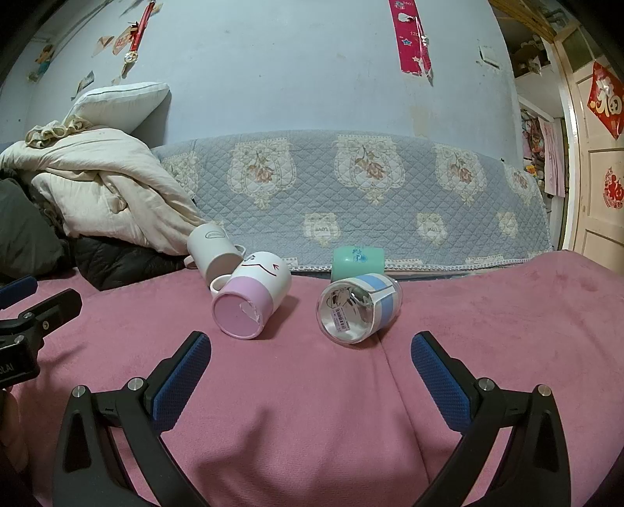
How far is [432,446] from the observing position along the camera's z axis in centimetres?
13.2

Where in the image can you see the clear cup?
[357, 310]

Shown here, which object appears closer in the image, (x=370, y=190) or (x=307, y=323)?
(x=307, y=323)

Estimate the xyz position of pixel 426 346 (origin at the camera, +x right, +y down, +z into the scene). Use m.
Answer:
(0.049, 0.036, 0.090)

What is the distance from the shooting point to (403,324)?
0.312m

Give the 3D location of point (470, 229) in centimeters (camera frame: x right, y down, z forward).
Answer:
(44.1, -9.1, 55.9)

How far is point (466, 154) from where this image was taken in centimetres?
56.6

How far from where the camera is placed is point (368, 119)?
633mm

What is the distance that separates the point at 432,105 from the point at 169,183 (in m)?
0.809

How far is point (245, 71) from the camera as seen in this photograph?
1.949 feet

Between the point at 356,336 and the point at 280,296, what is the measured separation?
4.06 inches

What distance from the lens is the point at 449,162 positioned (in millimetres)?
569

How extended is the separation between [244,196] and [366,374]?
0.532 metres

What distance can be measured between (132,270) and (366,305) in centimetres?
40.5

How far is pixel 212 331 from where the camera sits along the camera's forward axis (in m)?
0.256

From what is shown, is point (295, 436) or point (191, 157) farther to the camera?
point (191, 157)

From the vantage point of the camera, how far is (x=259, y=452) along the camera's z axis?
0.124 metres

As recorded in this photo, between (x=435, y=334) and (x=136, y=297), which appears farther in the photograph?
(x=136, y=297)
